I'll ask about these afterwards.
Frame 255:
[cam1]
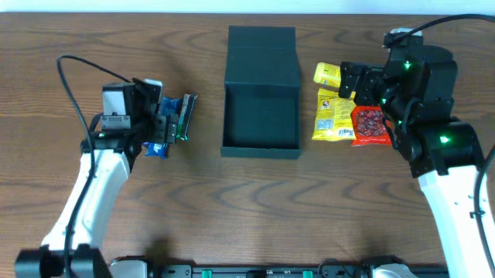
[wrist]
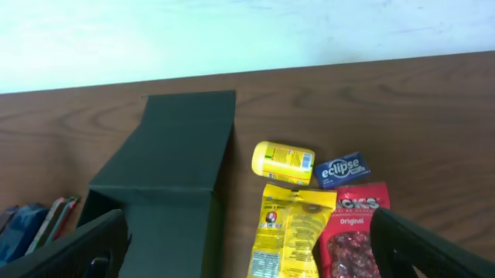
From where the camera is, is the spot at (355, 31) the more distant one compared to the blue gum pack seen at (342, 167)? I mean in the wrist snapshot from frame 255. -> yep
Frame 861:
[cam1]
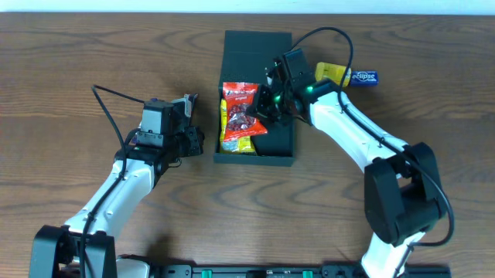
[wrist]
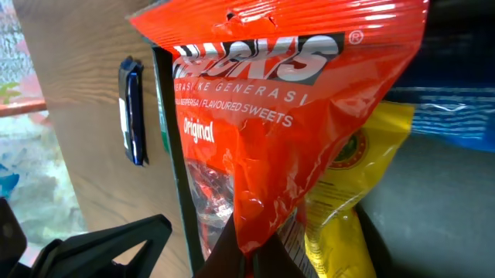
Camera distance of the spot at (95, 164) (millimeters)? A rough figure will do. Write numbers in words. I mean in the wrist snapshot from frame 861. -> five hundred nineteen millimetres
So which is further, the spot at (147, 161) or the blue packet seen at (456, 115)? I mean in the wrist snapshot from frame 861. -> the spot at (147, 161)
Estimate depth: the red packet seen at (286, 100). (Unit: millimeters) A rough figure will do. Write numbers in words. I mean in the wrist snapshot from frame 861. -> seventy-four millimetres
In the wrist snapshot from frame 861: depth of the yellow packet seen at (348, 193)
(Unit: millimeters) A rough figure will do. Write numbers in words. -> one hundred twenty-four millimetres
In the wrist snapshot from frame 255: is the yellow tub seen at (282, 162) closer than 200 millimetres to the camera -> nope
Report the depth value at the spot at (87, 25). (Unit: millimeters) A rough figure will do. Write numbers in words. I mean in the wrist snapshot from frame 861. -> three hundred fifty-five millimetres
